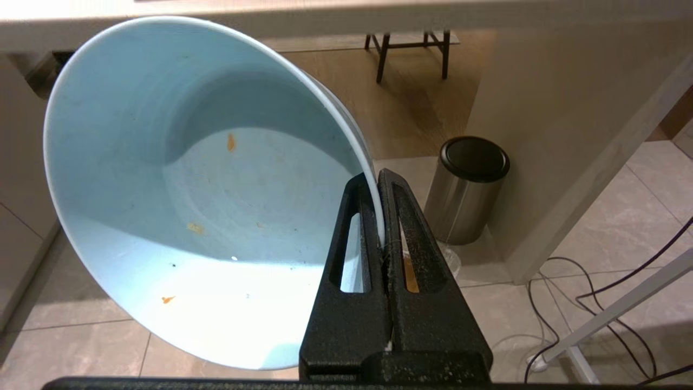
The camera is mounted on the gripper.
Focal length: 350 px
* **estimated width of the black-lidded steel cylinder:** 0.192 m
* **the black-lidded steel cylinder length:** 0.360 m
